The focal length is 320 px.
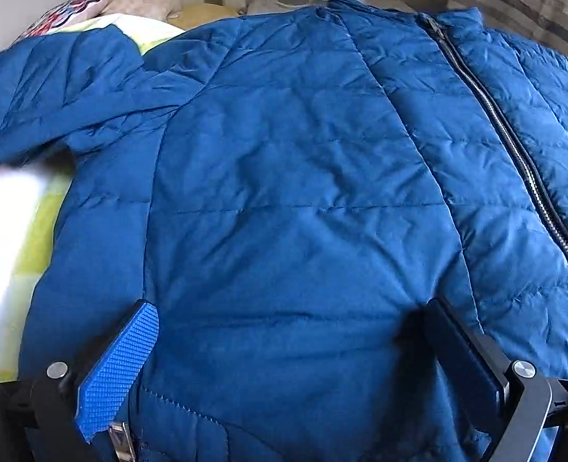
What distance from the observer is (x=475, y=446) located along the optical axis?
0.078 m

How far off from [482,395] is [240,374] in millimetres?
77

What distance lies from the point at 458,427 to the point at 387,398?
30mm

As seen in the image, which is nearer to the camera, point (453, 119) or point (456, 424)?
point (456, 424)

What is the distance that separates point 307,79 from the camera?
179 millimetres

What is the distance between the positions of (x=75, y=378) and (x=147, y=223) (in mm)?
79

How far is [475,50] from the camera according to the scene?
207mm

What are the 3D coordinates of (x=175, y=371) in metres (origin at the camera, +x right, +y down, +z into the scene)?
(-0.039, 0.051, 0.103)

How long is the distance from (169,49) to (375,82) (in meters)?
0.154

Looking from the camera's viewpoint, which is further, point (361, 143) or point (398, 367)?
point (361, 143)

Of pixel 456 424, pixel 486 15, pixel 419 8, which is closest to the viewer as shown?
pixel 456 424

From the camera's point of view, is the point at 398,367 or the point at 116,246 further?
the point at 116,246

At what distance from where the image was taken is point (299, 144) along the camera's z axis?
0.489 ft

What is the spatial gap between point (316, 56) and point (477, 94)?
11.5 cm

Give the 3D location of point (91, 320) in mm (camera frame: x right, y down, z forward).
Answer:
(-74, 35, 103)

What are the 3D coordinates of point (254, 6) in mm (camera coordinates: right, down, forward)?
(-89, -644, 755)

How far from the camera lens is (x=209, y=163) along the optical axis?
14.5cm

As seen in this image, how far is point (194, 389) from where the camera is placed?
99 millimetres

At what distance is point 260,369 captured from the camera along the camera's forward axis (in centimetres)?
10.2

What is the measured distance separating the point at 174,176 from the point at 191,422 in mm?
106

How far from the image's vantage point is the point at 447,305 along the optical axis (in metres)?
0.096

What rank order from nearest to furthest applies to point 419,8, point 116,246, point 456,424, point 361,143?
point 456,424, point 116,246, point 361,143, point 419,8

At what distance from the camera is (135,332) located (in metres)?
0.092
